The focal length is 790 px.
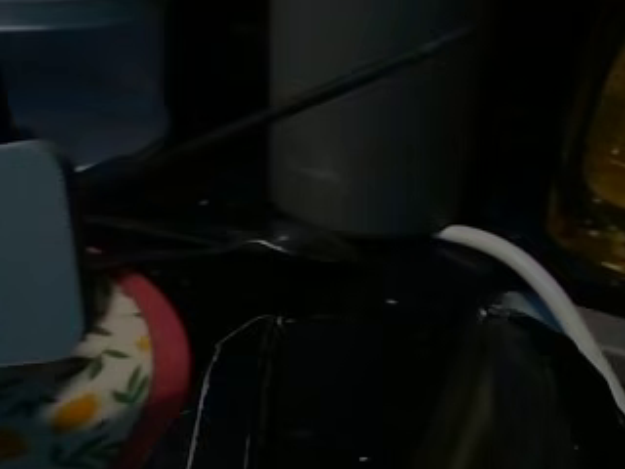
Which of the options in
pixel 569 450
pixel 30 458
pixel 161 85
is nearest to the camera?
pixel 569 450

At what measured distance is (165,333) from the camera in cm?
28.3

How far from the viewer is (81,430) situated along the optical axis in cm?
24.5

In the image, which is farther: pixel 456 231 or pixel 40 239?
pixel 456 231

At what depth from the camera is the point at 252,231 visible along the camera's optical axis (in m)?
0.394

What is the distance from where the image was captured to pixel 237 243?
380 mm

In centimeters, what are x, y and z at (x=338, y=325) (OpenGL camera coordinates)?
(1.1, -3.9, -33.9)

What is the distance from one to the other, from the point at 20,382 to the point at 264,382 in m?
0.204

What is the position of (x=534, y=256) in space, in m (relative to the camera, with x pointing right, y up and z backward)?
(0.118, -0.012, -0.416)

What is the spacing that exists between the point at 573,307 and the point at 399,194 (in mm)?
100

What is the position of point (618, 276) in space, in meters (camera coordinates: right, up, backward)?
(0.159, -0.021, -0.405)

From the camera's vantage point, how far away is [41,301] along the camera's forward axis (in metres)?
0.160

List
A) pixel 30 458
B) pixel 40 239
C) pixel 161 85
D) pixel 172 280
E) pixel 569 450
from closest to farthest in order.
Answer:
pixel 569 450
pixel 40 239
pixel 30 458
pixel 172 280
pixel 161 85

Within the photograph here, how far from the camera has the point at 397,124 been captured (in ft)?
1.223

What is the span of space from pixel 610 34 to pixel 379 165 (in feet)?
0.421

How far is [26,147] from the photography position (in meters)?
0.154

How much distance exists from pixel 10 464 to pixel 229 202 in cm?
22.3

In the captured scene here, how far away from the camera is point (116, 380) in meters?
0.265

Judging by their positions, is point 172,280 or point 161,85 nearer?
point 172,280

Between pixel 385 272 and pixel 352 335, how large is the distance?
0.057 metres

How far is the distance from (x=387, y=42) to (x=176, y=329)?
165 millimetres

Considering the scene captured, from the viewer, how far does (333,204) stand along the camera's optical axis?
1.290 feet
